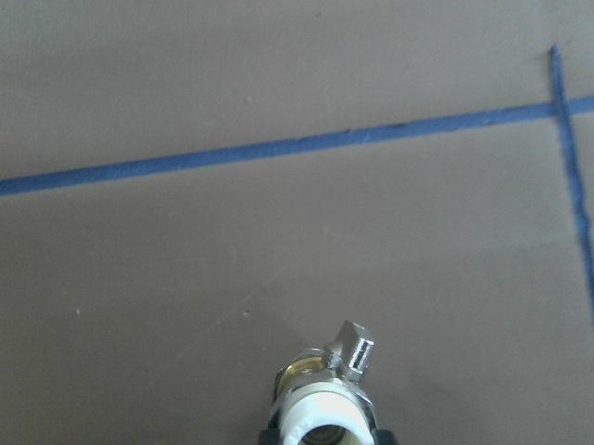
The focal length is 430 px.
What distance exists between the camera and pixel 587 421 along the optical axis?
25.9 cm

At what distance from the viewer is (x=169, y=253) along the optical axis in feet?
0.87

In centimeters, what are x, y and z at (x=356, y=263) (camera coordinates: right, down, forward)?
(3.7, 2.4, 26.6)

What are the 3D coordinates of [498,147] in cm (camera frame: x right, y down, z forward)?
(12.7, -4.8, 27.2)

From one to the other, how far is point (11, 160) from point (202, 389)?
0.19 meters

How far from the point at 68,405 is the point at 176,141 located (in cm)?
17.4

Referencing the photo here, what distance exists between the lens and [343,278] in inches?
10.44

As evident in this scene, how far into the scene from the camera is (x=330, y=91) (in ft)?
0.90

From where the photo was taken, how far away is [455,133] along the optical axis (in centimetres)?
27.2

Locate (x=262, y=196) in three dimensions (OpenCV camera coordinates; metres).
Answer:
(-0.022, -0.018, 0.269)

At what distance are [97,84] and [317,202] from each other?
15.9 centimetres

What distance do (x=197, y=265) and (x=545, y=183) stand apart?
0.733 ft

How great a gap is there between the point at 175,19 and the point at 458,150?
0.653 ft

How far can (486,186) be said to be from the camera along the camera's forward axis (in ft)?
0.89

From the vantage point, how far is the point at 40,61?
0.28 meters

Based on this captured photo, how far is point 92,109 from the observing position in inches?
10.73

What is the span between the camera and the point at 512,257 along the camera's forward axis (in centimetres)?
26.7

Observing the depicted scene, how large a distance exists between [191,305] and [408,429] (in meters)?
0.15
